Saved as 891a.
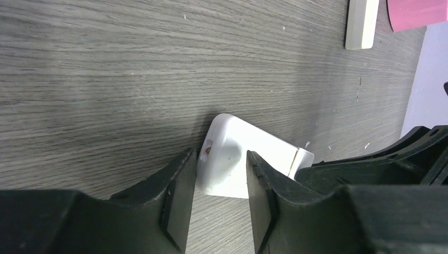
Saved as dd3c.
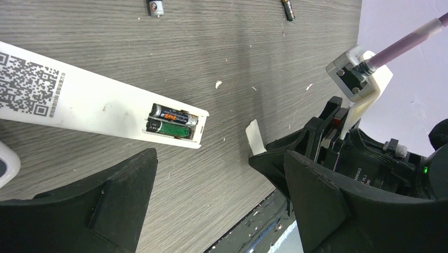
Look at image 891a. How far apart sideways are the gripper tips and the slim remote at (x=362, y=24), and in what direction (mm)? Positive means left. -158
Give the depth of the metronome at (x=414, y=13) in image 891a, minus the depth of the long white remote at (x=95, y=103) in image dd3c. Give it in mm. 200
